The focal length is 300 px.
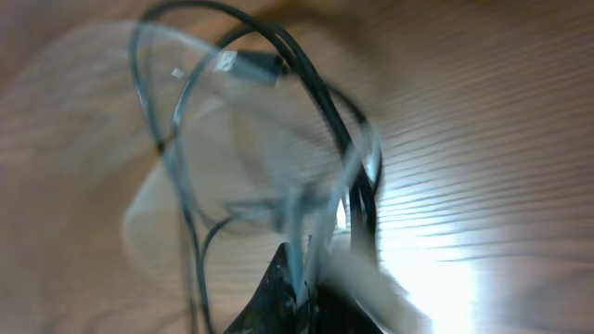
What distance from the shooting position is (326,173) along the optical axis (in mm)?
202

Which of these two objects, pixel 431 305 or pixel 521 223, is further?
pixel 431 305

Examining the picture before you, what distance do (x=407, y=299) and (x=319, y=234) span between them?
0.254 feet

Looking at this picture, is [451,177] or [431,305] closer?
[451,177]

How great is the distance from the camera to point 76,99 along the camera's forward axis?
25.1 cm

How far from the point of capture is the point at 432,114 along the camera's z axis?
17.1cm

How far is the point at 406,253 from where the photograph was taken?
7.97 inches

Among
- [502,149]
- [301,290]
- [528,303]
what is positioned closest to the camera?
[301,290]

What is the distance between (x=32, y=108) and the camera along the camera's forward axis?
271mm

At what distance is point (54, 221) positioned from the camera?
31.4cm

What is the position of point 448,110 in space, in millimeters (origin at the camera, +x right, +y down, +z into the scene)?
(87, -31, 168)

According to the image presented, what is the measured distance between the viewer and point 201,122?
0.722ft

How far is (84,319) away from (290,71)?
15.22 inches

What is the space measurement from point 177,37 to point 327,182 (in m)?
0.142

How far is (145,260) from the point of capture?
28.8cm

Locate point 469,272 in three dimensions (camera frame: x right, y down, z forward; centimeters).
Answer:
(11.3, 6.9, 19.3)

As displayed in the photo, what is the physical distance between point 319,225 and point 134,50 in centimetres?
18.6

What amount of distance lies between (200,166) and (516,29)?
0.213 metres

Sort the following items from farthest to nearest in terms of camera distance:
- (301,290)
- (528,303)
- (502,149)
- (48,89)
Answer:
(48,89) > (528,303) > (502,149) > (301,290)

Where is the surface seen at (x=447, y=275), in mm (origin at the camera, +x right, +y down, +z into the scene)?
(102, 72, 198)

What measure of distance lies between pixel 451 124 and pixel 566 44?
0.060 meters

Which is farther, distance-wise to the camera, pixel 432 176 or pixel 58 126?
pixel 58 126

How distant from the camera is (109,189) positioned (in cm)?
27.3
